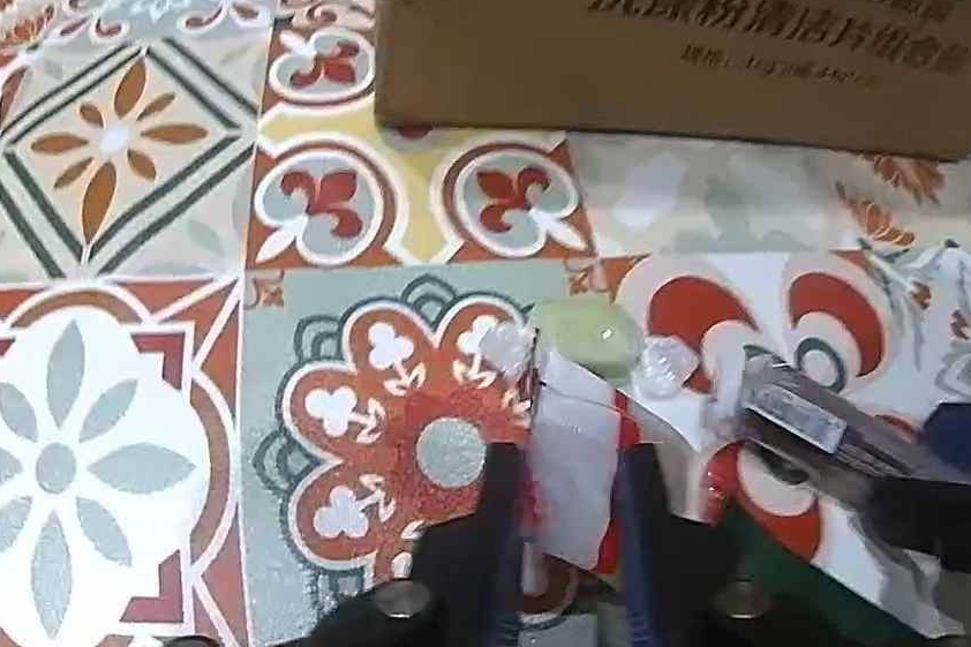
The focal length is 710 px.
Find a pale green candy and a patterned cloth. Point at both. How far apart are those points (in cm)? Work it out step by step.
Pale green candy: at (594, 332), depth ≈ 16.2 cm
Patterned cloth: at (69, 328), depth ≈ 14.0 cm
Difference across the image ≈ 12.6 cm
Depth difference = 16.2 - 14.0 = 2.2 cm
Distance = sqrt(difference across the image^2 + depth difference^2) = sqrt(12.6^2 + 2.2^2) = 12.8 cm
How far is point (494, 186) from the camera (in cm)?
19.4
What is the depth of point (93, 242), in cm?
15.4
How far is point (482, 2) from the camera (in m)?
0.163
